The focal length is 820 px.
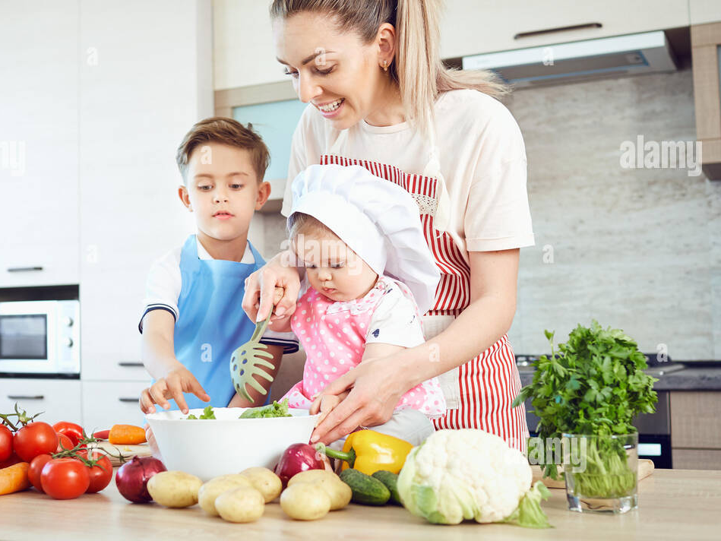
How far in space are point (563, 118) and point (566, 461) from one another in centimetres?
235

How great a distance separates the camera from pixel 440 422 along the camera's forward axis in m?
1.30

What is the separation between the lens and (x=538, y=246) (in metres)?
3.01

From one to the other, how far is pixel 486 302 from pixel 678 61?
2.02 meters

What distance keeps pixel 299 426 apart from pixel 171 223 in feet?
7.21

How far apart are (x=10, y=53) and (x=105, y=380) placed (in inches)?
56.9

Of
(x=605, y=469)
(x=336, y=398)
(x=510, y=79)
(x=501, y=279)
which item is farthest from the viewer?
(x=510, y=79)

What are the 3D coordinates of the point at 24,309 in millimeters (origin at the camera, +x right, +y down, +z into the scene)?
(-1342, 156, 3224)

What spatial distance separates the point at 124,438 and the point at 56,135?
2200mm

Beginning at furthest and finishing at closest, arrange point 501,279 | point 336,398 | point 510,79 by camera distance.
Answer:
point 510,79
point 501,279
point 336,398

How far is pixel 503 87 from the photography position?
56.0 inches

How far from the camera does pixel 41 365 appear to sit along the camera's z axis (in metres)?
3.17

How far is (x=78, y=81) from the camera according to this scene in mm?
3239

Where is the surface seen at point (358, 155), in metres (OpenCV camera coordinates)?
(0.00, -0.19, 1.37)

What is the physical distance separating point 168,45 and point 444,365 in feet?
7.68

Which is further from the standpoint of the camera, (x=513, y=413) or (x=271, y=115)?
(x=271, y=115)

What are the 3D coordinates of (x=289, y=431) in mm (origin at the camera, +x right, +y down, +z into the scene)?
(-81, 183, 927)

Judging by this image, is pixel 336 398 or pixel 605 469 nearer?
pixel 605 469

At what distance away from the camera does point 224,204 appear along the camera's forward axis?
1.45 meters

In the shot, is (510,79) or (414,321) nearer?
(414,321)

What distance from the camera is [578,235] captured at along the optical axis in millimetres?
2962

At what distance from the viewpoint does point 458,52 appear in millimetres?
2813

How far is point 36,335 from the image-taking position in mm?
3195
